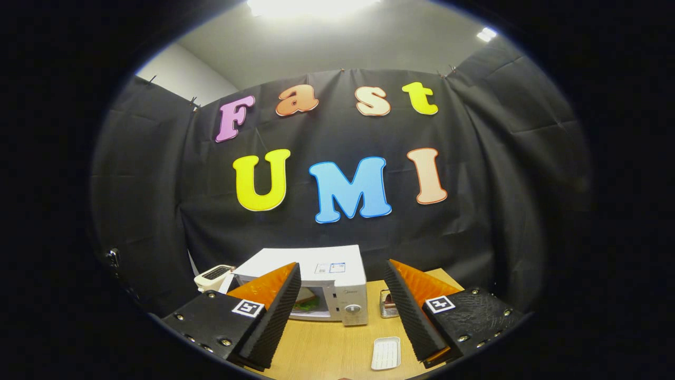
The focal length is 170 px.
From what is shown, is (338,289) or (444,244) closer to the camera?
(338,289)

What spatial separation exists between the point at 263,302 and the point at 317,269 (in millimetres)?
399

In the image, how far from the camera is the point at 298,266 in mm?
141

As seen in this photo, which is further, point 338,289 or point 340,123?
point 340,123

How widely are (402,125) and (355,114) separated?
0.788 feet

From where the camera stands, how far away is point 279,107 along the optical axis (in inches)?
28.31

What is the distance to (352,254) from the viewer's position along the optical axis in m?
0.533

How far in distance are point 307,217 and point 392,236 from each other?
390mm

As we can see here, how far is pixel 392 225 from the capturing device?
0.713 meters

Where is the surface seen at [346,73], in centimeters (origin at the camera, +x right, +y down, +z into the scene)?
(4.0, -79.1, 73.5)

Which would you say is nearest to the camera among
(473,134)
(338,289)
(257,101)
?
(338,289)

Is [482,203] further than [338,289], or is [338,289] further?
[482,203]

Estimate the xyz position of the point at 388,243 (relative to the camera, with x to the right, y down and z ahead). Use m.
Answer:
(0.224, 0.256, 0.705)

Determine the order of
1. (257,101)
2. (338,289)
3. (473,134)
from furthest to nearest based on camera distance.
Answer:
(257,101), (473,134), (338,289)

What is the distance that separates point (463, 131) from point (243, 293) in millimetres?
1052

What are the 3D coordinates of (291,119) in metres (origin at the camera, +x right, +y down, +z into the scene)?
(-0.230, -0.410, 0.721)

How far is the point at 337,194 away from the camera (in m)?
0.722

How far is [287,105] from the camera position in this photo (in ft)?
2.361

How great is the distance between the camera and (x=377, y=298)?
0.524m

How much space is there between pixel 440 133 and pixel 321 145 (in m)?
0.619

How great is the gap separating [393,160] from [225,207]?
0.857 meters

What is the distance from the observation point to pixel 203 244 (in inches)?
25.83

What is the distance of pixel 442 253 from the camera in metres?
0.681
